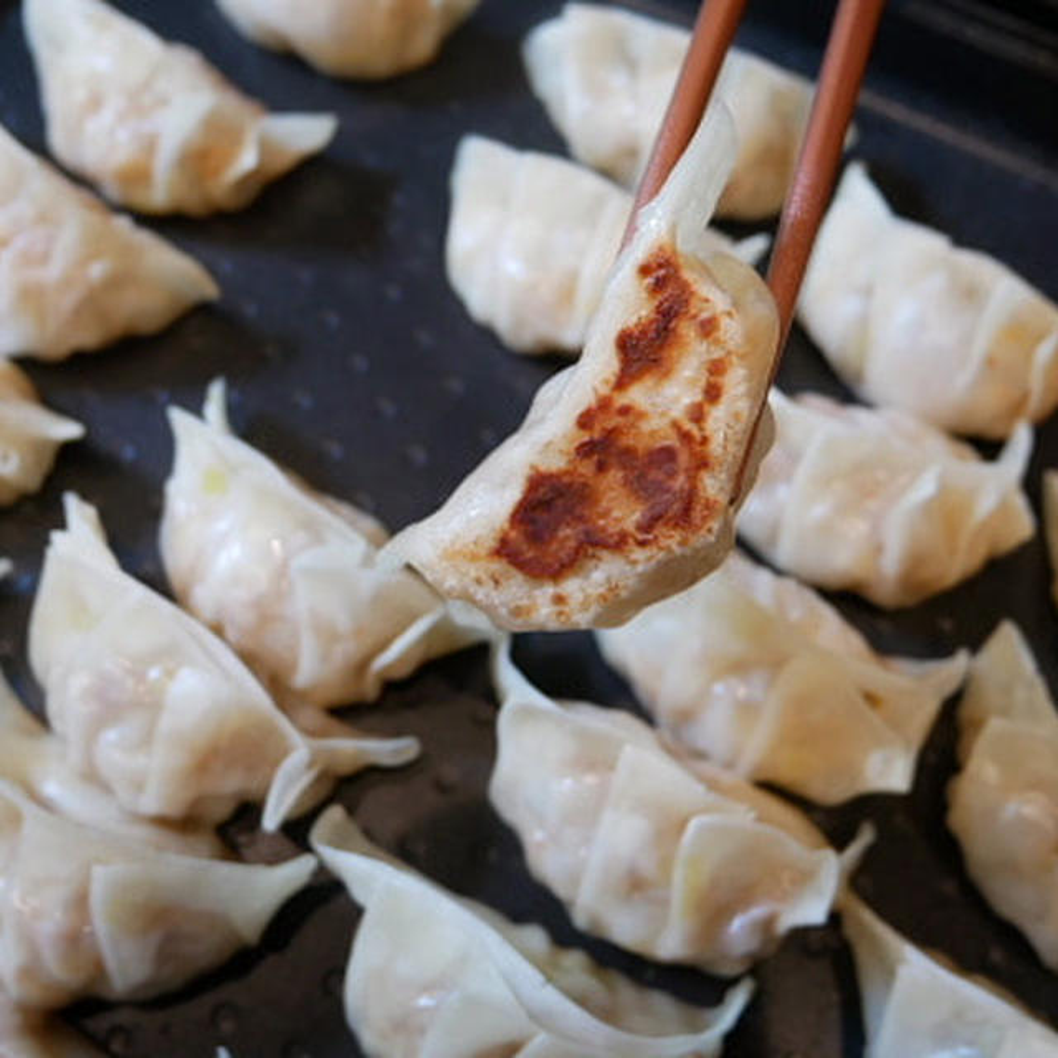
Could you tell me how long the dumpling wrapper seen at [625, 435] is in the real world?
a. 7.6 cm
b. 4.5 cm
a. 7.6 cm
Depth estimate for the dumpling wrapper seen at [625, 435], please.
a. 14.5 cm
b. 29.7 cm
b. 29.7 cm
